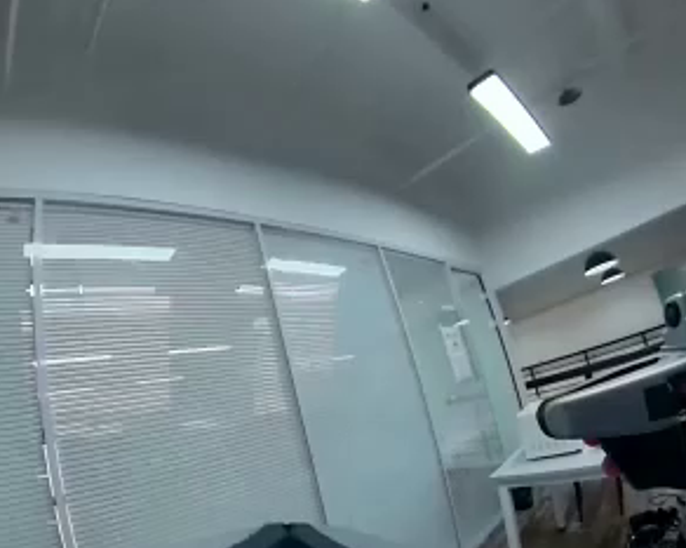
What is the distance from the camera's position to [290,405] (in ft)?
5.053

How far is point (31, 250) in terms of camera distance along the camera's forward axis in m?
1.054

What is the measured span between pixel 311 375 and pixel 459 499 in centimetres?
147.8

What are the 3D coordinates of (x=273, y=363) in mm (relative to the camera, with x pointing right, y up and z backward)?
(-319, -412, -1585)

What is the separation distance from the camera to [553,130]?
3524mm

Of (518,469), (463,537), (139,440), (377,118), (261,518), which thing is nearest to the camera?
(139,440)

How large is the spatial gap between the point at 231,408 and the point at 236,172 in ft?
4.338

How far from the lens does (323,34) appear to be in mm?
2164

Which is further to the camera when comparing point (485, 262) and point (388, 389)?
point (485, 262)

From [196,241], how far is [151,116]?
81.2cm

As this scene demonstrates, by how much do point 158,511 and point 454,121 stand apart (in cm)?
352.5

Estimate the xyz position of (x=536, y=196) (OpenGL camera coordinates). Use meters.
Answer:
(2.099, 0.889, -3.793)

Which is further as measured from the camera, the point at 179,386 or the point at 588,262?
the point at 588,262

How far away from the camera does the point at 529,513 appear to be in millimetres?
2344

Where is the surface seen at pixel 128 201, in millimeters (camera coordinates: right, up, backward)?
(-931, 360, -1414)

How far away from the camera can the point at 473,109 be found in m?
3.087

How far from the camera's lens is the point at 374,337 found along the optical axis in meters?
2.182

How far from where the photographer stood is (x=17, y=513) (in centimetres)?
63.7

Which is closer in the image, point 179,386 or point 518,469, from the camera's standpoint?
point 179,386

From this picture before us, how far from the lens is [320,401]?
165.8cm

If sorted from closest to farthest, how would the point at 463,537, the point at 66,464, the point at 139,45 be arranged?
the point at 66,464 → the point at 139,45 → the point at 463,537

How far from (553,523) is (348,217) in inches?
105.83

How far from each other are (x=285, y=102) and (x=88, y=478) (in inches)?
100.82
